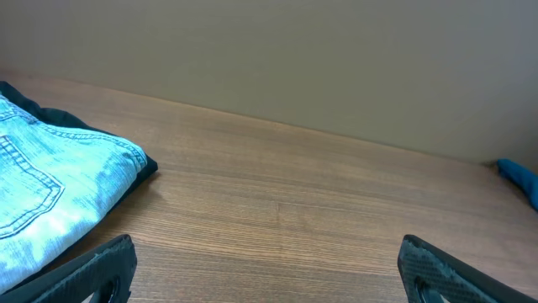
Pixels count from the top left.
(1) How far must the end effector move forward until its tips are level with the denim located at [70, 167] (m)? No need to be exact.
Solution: Approx. 0.17 meters.
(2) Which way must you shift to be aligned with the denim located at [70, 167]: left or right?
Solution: Left.
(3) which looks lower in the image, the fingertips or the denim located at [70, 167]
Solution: The fingertips.
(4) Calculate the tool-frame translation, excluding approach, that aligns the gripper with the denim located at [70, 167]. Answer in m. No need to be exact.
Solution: Left 0.20 meters / down 0.06 meters.
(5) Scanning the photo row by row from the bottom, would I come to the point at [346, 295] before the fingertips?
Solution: Yes.
